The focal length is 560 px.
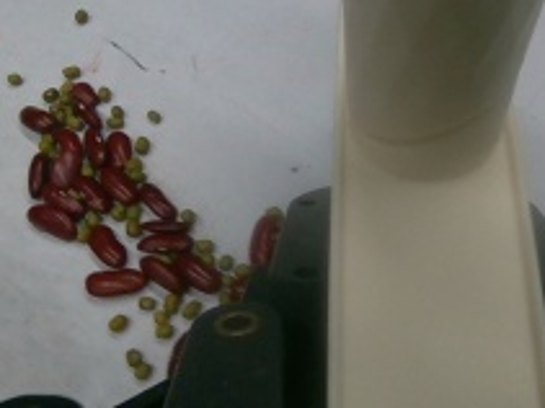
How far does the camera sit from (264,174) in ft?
0.607

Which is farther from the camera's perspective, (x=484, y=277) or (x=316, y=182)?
(x=316, y=182)

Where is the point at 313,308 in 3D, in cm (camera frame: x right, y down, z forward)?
(0.6, 1.5, 8.1)

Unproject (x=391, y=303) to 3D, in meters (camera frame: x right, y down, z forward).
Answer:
(0.017, 0.014, 0.076)

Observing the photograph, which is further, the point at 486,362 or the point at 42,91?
the point at 42,91

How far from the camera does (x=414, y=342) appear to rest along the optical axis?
2.84 inches

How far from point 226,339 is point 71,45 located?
18.5 cm

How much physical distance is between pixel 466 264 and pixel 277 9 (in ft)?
0.572

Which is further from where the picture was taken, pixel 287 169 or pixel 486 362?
pixel 287 169

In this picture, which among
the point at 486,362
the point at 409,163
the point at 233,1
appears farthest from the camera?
the point at 233,1

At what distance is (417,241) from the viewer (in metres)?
0.082

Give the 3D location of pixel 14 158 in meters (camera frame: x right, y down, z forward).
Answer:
(-0.082, -0.014, 0.198)

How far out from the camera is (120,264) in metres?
0.172

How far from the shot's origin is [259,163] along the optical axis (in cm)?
18.7

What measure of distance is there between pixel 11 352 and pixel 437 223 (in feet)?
0.421

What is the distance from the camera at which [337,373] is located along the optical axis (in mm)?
71

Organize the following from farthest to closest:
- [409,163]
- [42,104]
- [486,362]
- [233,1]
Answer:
[233,1]
[42,104]
[409,163]
[486,362]

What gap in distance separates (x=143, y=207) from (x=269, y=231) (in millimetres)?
40

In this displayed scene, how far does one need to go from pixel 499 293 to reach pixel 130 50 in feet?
0.599

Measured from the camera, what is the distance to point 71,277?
172 mm

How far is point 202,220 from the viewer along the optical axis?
0.178 meters

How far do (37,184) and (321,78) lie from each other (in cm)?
10.0

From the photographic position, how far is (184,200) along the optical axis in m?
0.183
